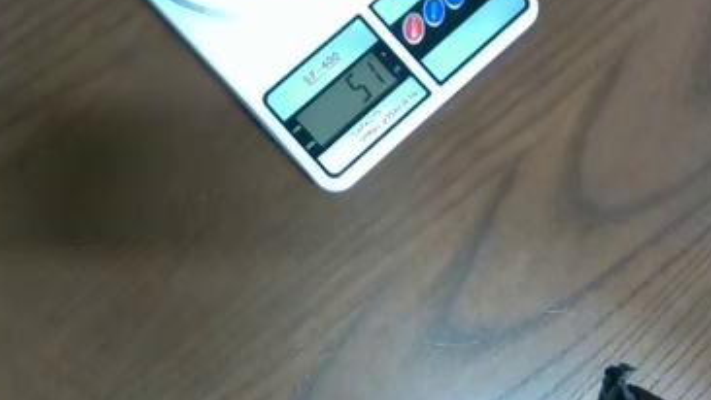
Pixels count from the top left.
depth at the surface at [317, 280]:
12.5 inches
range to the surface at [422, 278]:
12.7 inches
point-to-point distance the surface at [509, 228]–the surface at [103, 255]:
8.2 inches
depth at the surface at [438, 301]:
12.6 inches
